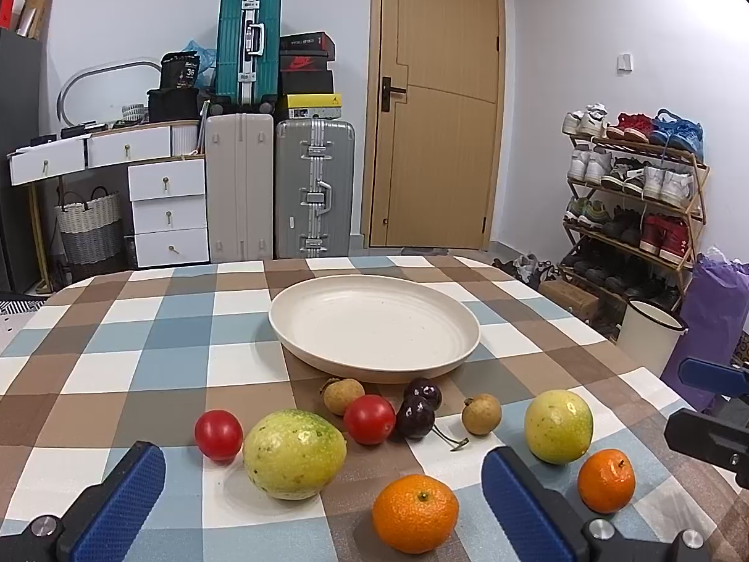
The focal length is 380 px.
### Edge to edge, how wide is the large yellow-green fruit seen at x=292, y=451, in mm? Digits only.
46

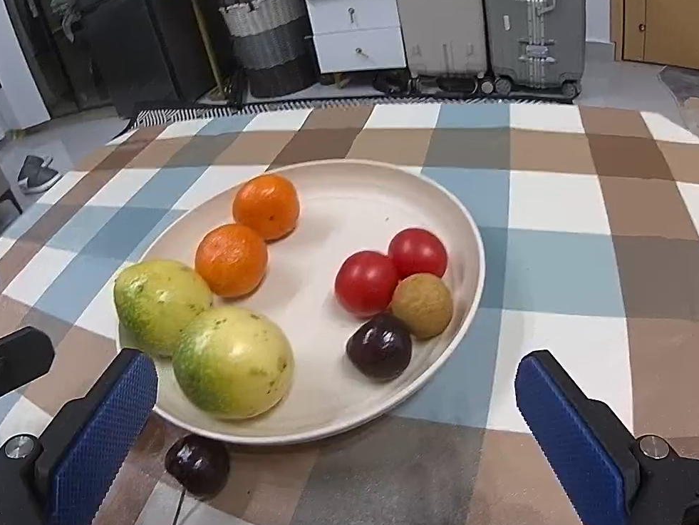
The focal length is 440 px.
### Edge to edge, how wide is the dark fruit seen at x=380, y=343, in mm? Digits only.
26

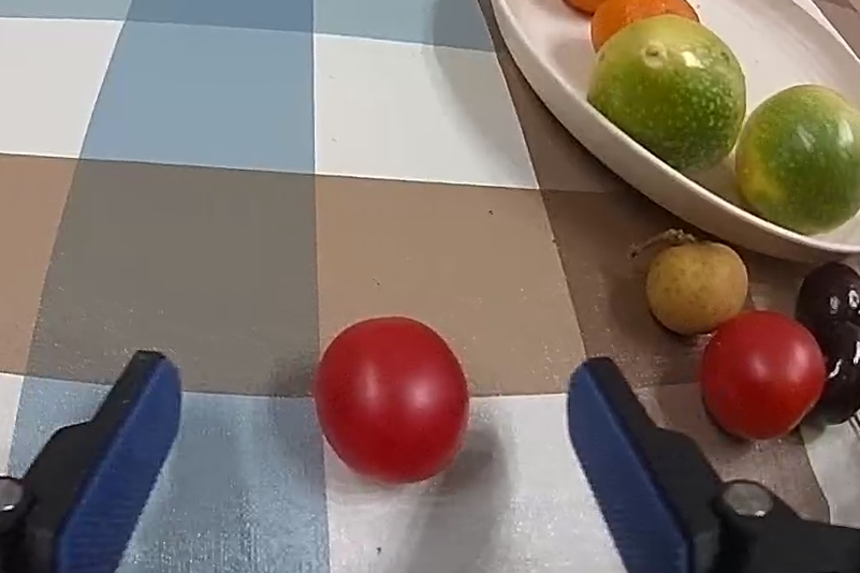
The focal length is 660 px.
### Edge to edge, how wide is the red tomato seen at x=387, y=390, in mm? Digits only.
28

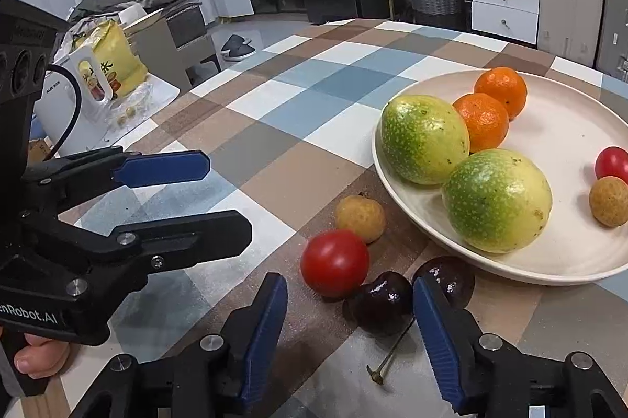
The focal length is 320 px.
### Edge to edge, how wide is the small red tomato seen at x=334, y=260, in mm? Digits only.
31

